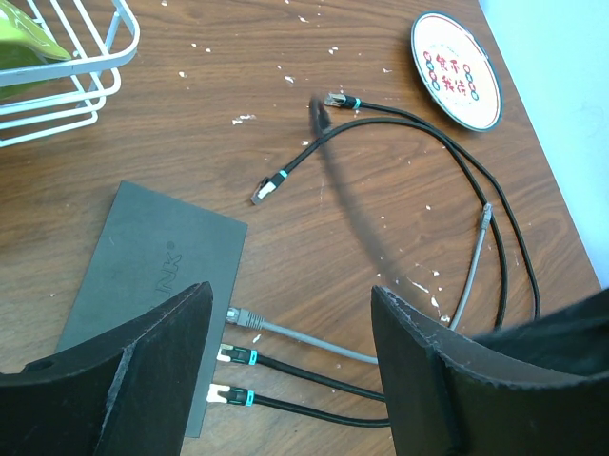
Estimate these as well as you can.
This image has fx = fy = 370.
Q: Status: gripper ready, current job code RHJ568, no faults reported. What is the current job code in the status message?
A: RHJ568
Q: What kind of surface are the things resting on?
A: They are resting on a brown wood-grain surface with some pale chips or marks on it.
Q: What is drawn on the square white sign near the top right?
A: The white sign near the top right is round, not square, and it has red markings on it.
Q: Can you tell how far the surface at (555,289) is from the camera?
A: 57.5 cm.
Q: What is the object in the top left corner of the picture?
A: It is a white wire basket with something green inside.
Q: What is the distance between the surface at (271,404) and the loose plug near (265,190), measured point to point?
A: 18.2 cm.
